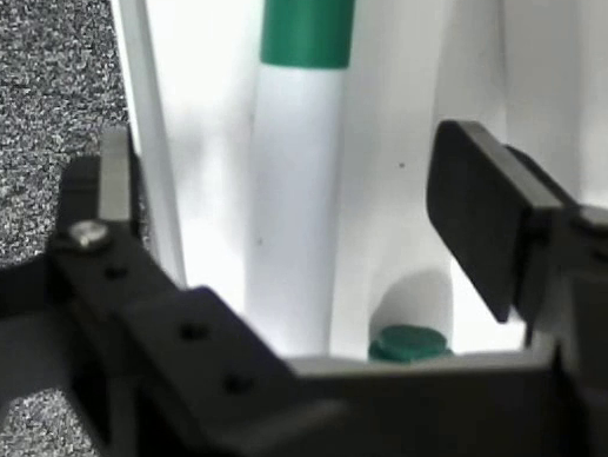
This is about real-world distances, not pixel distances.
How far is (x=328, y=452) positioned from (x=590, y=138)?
101 mm

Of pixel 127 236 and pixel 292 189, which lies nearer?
pixel 127 236

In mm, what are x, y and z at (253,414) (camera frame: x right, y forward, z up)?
(-5, 85, -19)

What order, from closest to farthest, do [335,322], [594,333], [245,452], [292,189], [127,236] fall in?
[245,452]
[594,333]
[127,236]
[292,189]
[335,322]

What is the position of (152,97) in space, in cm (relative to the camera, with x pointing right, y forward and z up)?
(-2.8, 14.5, 2.4)

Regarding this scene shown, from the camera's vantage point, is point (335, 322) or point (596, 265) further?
point (335, 322)

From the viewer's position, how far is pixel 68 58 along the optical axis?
2.476ft

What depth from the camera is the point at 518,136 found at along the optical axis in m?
0.170

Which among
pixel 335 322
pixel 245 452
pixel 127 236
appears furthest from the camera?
pixel 335 322

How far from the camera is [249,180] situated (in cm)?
15.4

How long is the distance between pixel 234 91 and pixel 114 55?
661 mm

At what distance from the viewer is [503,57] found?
6.54 inches

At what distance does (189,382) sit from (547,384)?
4.3 cm

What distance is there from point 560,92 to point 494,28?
18 mm

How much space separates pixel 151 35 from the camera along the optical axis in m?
0.142

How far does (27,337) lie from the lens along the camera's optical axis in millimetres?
113

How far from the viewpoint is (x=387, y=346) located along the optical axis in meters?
0.170

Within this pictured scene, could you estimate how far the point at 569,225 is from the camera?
0.137 metres

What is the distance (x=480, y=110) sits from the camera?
169 mm

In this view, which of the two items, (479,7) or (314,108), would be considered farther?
(479,7)

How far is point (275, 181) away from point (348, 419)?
70 millimetres

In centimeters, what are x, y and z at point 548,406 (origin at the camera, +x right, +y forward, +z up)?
(2.7, 9.8, -2.0)

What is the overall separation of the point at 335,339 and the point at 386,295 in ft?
0.046
